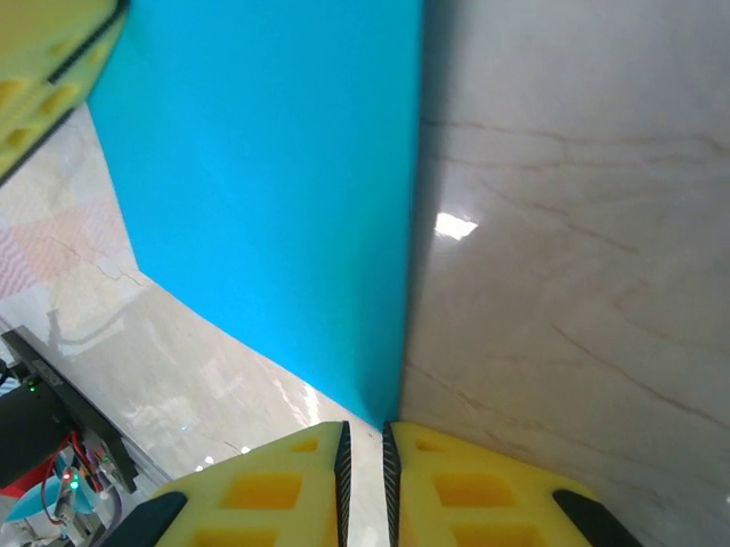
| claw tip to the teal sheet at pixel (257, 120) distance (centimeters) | 6.6 |
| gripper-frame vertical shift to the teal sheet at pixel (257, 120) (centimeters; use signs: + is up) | 6.3 |
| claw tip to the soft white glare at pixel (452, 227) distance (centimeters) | 5.3 |
